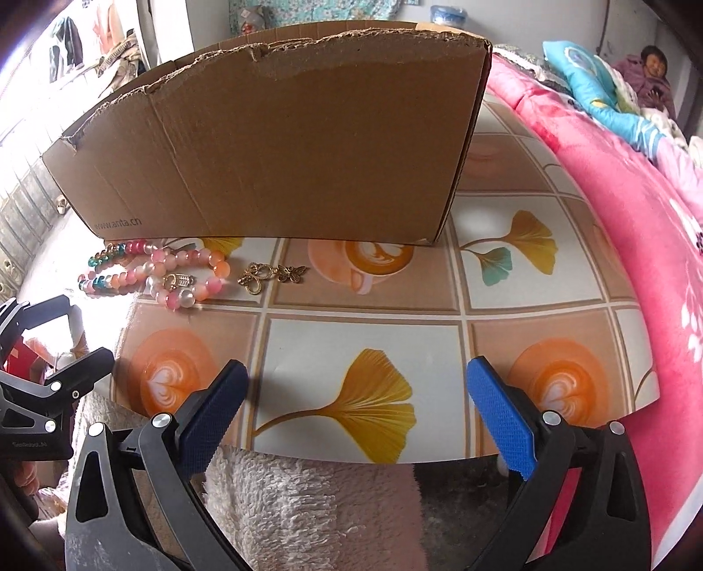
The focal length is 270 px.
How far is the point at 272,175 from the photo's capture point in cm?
11.2

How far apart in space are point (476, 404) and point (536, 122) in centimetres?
42.3

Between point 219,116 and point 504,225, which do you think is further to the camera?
point 504,225

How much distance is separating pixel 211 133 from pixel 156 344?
11.4 centimetres

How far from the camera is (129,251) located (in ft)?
0.481

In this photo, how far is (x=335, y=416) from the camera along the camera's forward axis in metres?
0.106

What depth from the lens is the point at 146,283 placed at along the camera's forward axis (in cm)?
13.6

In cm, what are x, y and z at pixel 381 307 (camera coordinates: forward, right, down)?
(13.1, 1.1, 0.9)

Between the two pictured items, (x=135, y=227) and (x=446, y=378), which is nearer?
(x=446, y=378)

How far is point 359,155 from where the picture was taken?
101mm

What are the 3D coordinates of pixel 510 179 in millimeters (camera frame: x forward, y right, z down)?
(178, 122, -87)

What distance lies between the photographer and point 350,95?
0.076m

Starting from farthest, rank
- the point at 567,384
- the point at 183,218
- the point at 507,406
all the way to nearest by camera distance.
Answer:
the point at 183,218 → the point at 567,384 → the point at 507,406

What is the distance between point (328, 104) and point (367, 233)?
75mm

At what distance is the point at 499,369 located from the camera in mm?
113

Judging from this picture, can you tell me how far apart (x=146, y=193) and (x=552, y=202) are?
0.926ft

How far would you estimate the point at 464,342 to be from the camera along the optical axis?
4.75 inches
